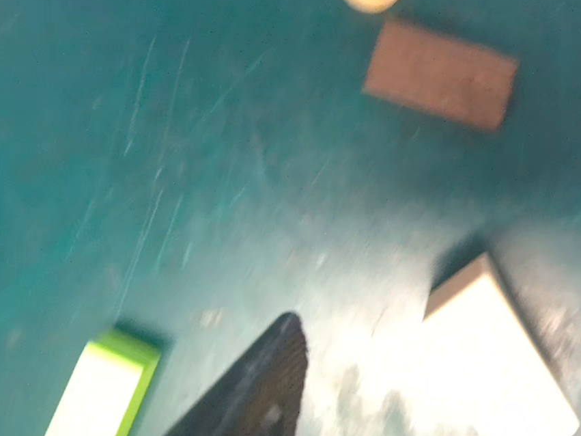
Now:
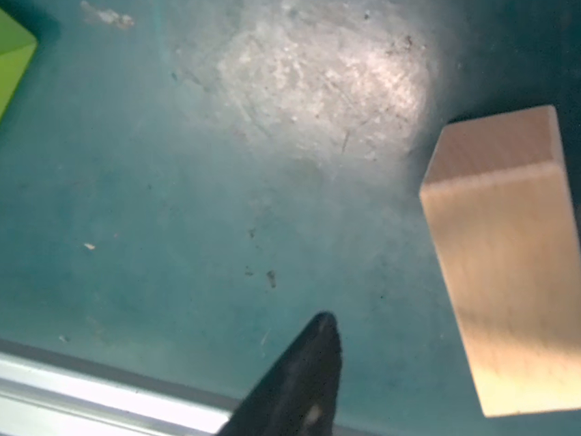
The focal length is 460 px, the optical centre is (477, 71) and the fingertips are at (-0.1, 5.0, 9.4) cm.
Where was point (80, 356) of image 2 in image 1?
out of view
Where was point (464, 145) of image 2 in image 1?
[441, 294]
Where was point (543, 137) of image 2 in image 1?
[479, 265]
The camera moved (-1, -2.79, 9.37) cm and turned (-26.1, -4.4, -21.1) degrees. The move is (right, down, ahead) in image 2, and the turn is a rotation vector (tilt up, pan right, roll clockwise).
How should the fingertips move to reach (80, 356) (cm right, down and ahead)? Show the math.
Match in image 1: out of view, so can't triangulate
Depth by eye ≈ 16.2 cm
Right of the camera ≈ -14.0 cm
Down from the camera ≈ 9.4 cm
Offset = (right, down, depth) - fingertips = (-14.0, 9.4, 16.2) - (-0.1, 5.0, 9.4) = (-13.9, 4.4, 6.8) cm
Between the fingers? no
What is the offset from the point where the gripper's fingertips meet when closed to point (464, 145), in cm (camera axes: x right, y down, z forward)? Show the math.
Match in image 1: (441, 294)
Lens distortion: small, but non-square pixels can throw off triangulation
Depth by eye ≈ 10.6 cm
Right of the camera = (x - centre x) · depth / focal length = (464 - 477) · 10.6 / 460 = -0.3 cm
Down from the camera = (y - centre y) · depth / focal length = (145 - 71) · 10.6 / 460 = 1.7 cm
Offset = (right, down, depth) - fingertips = (-0.3, 1.7, 10.6) - (-0.1, 5.0, 9.4) = (-0.2, -3.3, 1.2) cm
Between the fingers? no
